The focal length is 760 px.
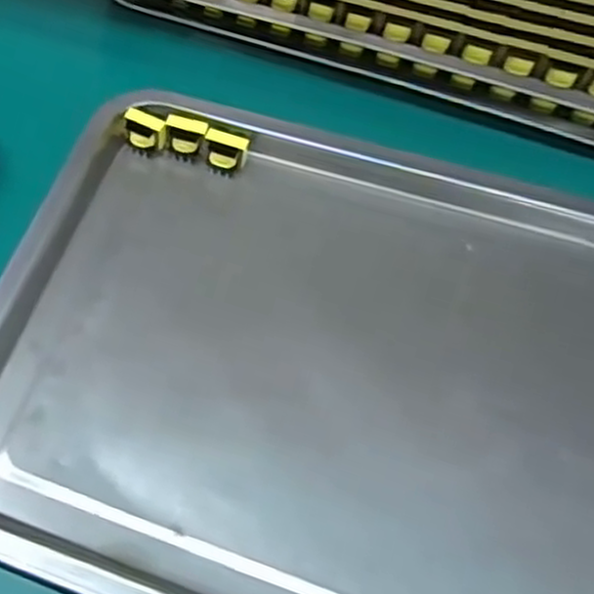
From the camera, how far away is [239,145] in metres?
0.44

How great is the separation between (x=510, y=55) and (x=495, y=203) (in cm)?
9.0

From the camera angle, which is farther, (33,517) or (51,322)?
(51,322)

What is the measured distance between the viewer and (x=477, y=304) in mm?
428

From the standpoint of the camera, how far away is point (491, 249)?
448 millimetres

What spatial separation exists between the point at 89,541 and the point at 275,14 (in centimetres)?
33.7

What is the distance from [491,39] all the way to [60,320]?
306 millimetres

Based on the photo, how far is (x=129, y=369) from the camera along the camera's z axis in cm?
37.9

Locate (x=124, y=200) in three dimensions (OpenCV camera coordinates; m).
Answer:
(-0.102, -0.057, 0.435)

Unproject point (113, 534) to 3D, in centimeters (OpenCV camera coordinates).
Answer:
(-8.3, 10.5, 34.3)

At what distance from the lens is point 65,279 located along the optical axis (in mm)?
398

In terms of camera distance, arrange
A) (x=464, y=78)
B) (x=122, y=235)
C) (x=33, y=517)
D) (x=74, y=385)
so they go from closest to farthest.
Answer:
(x=33, y=517), (x=74, y=385), (x=122, y=235), (x=464, y=78)

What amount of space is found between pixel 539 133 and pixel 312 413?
0.26 meters

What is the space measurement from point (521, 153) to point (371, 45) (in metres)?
0.33

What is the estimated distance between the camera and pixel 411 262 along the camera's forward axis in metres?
0.44

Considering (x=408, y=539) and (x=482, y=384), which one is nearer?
(x=408, y=539)

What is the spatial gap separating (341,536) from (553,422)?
12.1cm

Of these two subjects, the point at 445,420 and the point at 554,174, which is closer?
the point at 445,420

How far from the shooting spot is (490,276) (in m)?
0.44

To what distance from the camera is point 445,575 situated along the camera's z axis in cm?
35.5

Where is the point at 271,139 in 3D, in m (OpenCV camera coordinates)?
(-0.017, -0.098, 0.469)

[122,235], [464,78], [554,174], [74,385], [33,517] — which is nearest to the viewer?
[33,517]

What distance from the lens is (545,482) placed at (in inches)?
15.25
